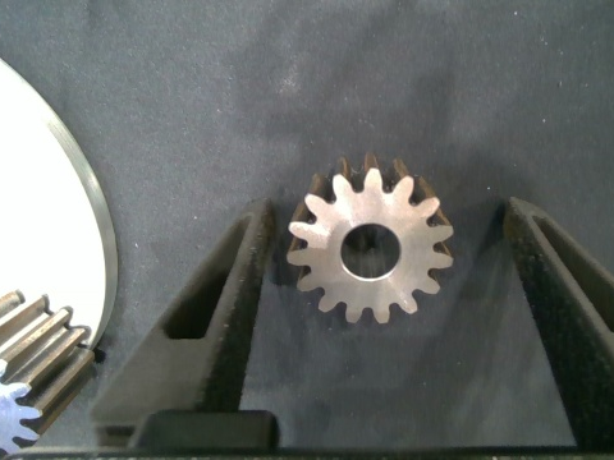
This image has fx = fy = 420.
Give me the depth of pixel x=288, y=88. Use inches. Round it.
5 inches
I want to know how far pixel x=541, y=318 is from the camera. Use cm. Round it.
9 centimeters
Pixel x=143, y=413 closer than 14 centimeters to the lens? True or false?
true
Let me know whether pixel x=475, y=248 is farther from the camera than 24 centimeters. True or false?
false
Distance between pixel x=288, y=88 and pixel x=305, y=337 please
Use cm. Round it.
8 centimeters
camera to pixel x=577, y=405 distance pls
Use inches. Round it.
3 inches
